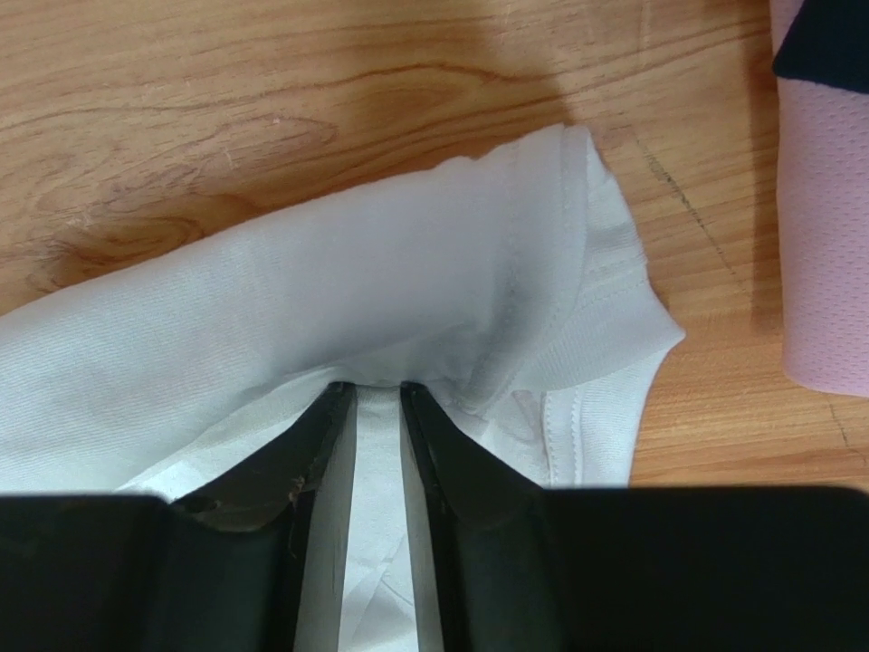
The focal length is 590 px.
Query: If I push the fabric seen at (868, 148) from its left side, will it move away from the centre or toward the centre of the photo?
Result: away from the centre
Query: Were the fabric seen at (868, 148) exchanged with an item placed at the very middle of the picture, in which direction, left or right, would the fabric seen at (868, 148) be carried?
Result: left
